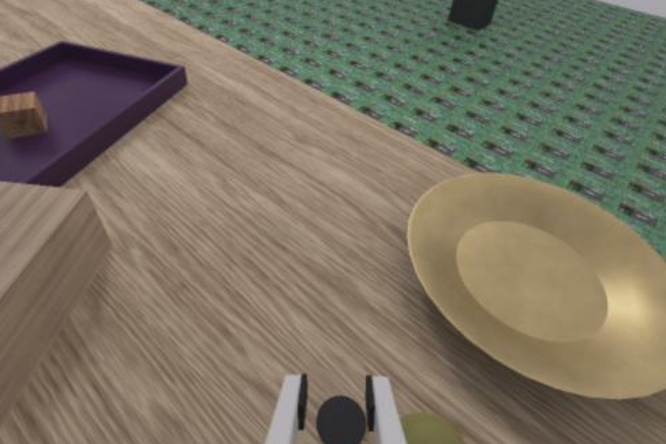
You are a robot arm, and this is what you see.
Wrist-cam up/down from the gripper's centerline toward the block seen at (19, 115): up
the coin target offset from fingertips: right: 0.2 cm, down: 5.4 cm, forward: 3.3 cm
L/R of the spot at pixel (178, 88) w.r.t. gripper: left
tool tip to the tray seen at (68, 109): 37.5 cm
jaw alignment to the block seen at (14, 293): left: 15.1 cm, up: 1.5 cm
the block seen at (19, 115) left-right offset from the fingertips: left: 26.8 cm
